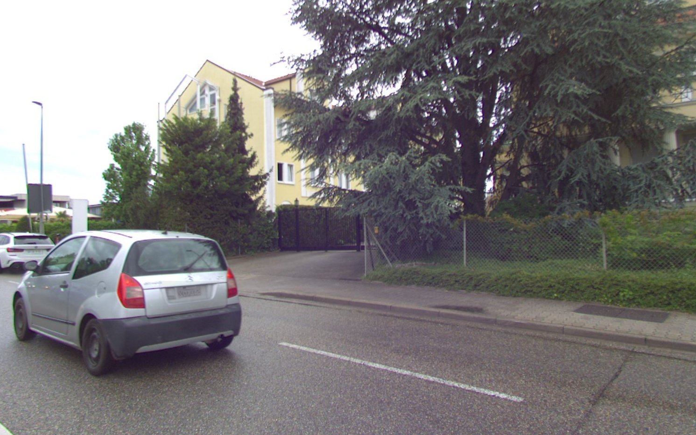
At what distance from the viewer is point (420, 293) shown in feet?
34.1

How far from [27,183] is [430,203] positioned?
30.1 m

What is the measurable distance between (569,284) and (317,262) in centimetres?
938

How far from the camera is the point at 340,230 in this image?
2515 cm

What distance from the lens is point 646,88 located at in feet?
34.6

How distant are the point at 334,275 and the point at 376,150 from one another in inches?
147

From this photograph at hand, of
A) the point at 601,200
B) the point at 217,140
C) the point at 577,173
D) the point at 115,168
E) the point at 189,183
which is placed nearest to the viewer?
the point at 577,173

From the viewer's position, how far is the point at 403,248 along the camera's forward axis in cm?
1391

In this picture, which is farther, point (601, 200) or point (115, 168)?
point (115, 168)

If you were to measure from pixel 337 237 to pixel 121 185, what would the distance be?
3094 cm

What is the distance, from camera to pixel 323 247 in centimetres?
2386

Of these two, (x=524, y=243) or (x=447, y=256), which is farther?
(x=447, y=256)

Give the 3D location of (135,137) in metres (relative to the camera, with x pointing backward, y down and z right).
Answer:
(-44.66, -7.60, -20.93)

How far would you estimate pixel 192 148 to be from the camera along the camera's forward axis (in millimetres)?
18083

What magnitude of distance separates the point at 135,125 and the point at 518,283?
145 feet

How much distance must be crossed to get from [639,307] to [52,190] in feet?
92.6

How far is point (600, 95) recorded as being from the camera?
38.0ft

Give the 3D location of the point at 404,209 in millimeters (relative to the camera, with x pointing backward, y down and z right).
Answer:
(-11227, -184, 1355)

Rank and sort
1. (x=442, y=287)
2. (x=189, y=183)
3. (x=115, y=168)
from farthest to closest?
(x=115, y=168) → (x=189, y=183) → (x=442, y=287)

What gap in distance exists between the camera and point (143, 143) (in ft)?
146

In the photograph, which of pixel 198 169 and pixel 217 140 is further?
pixel 217 140

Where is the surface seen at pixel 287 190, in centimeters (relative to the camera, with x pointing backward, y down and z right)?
(-3483, -198, -454)

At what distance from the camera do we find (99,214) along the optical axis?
46952 mm
